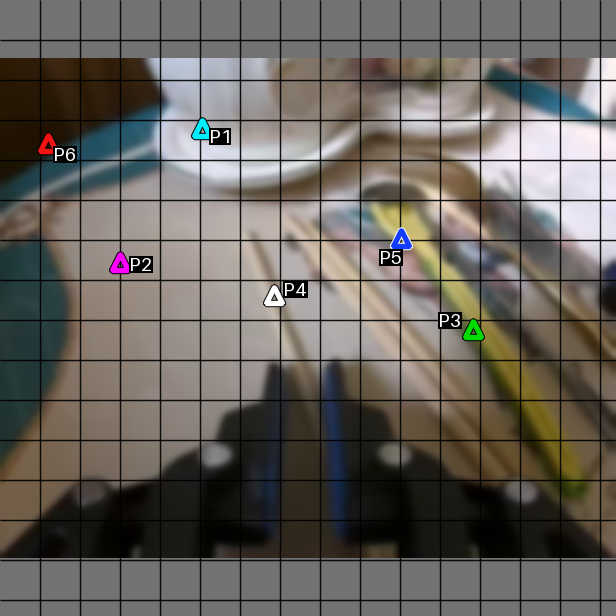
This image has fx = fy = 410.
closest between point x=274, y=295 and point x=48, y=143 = point x=274, y=295
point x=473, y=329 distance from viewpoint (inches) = 5.4
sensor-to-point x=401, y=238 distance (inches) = 6.3
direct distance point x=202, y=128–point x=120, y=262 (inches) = 2.6
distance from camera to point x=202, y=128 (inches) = 5.9
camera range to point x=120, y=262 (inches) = 6.2
